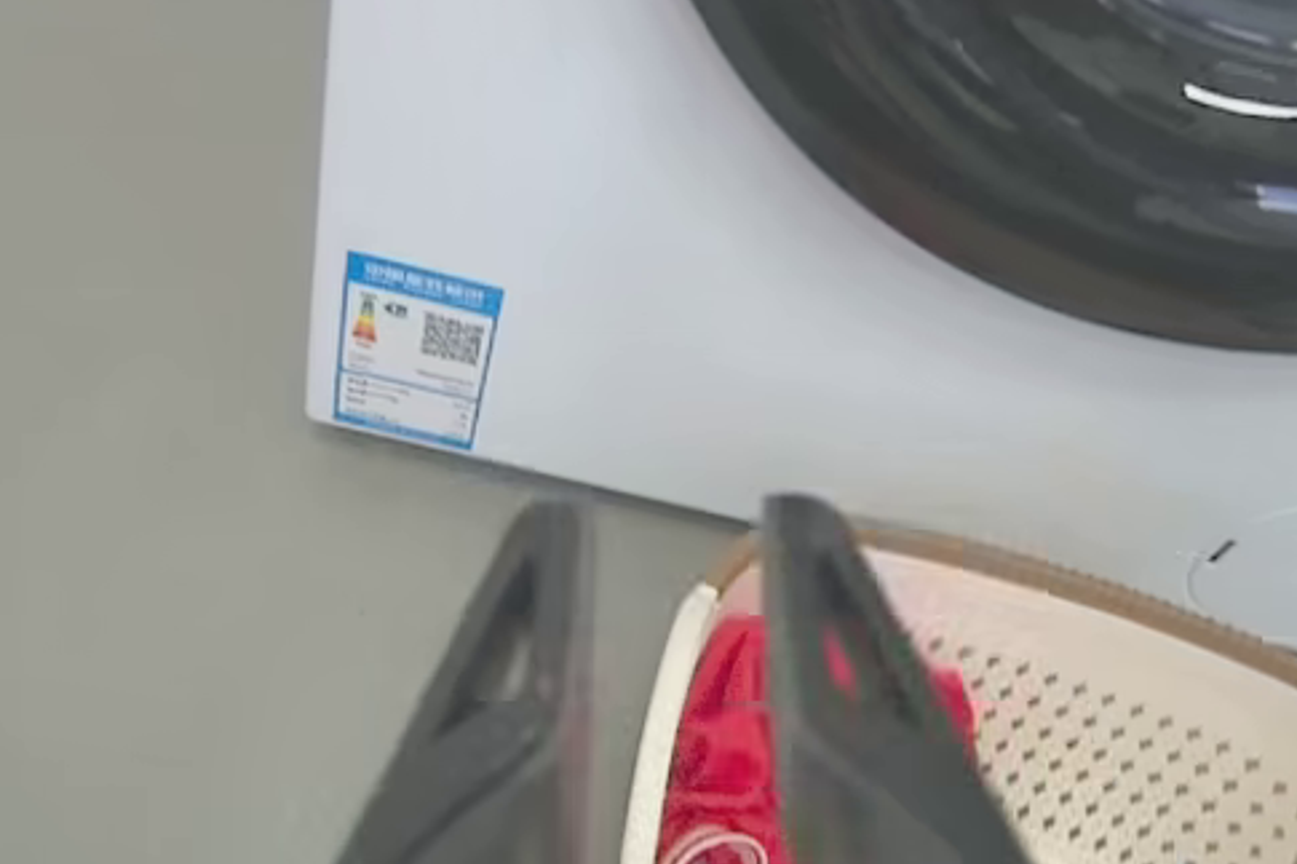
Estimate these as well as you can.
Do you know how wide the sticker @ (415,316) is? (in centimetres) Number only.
6.5
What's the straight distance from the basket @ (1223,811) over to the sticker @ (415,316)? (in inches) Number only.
15.3
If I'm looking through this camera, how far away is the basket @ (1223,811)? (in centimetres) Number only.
52.9
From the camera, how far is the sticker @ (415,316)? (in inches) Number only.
21.7
